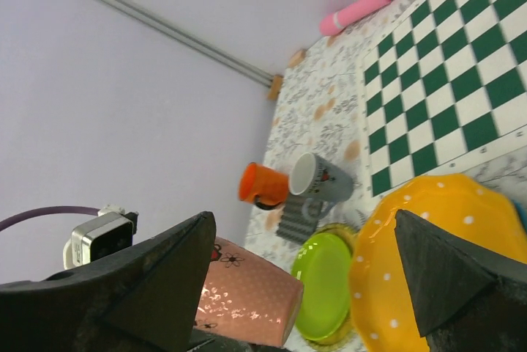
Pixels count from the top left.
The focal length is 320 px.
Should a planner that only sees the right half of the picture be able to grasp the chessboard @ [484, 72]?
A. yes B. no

A. yes

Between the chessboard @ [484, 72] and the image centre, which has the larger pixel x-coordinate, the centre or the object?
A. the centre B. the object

B. the object

